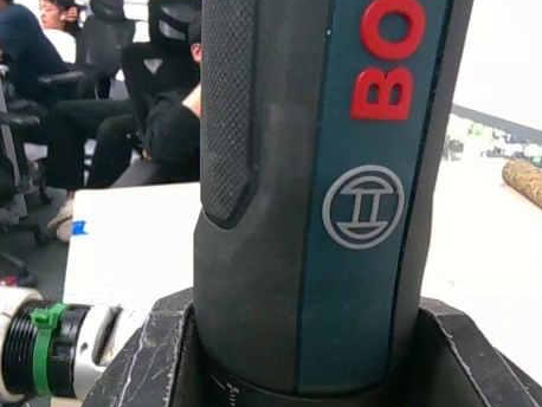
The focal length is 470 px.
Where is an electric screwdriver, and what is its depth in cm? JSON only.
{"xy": [329, 63], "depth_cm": 5.6}
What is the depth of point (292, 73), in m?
0.056
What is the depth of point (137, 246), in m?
0.520
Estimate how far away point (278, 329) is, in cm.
6.6
